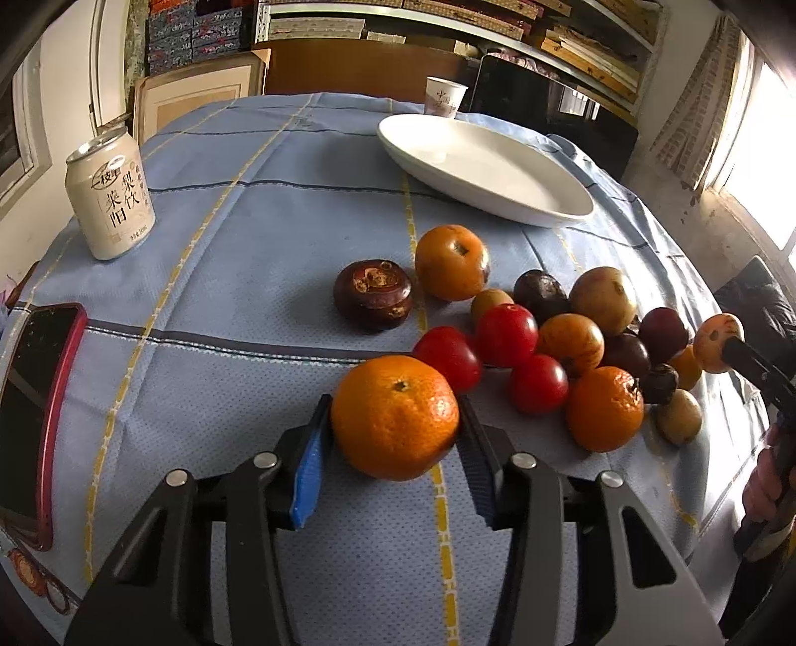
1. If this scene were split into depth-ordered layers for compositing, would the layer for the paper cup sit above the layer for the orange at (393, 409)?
no
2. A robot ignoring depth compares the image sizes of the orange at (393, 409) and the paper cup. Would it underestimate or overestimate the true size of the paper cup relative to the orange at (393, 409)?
underestimate
